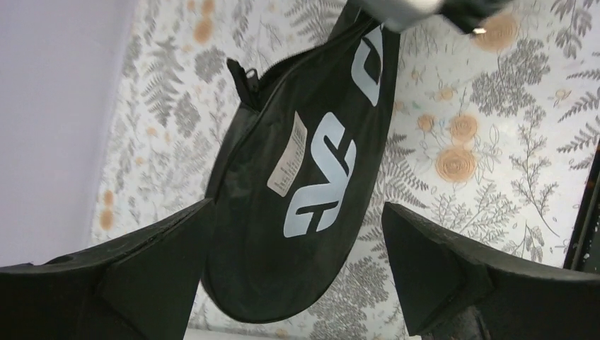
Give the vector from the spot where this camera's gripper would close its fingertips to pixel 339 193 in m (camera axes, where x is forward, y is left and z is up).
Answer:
(0.135, -0.037, 0.000)

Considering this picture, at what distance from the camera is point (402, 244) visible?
0.124 m

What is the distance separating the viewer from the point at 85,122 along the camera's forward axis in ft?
1.810

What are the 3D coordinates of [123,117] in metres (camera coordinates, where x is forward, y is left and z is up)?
(0.560, 0.331, 0.103)

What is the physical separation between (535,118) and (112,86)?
0.666 metres

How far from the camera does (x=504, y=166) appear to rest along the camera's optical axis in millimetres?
314

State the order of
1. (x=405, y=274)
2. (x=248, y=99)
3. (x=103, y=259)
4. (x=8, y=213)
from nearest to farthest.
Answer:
(x=103, y=259) → (x=405, y=274) → (x=248, y=99) → (x=8, y=213)

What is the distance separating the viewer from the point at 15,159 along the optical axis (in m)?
0.475

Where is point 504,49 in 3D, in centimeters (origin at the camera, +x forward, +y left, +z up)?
(31.8, -21.5, 13.0)

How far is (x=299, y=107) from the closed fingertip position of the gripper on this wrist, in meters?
0.094

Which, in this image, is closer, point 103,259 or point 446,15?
point 103,259

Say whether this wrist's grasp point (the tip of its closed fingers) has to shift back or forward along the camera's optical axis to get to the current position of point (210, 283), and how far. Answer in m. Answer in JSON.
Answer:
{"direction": "forward", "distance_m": 0.029}

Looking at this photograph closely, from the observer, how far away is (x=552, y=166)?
297mm

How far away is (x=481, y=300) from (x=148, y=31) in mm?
639

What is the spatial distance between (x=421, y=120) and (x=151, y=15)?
50.4 cm

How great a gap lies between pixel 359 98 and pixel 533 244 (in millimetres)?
228

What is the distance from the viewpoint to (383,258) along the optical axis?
35.9 centimetres

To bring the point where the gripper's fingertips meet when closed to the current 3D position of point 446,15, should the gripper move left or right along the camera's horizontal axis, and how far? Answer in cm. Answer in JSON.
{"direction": "right", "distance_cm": 5.1}

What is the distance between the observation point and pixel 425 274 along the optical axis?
0.332 feet

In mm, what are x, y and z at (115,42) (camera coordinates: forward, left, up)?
(567, 350, 247)

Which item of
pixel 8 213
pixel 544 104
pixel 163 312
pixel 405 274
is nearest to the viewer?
pixel 163 312

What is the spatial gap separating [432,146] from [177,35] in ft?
1.470

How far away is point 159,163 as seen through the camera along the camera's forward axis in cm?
51.7

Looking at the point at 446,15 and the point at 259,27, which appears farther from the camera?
the point at 259,27

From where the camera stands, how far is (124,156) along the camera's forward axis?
0.554 meters

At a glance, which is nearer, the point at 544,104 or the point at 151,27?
the point at 544,104

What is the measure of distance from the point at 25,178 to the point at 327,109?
536 mm
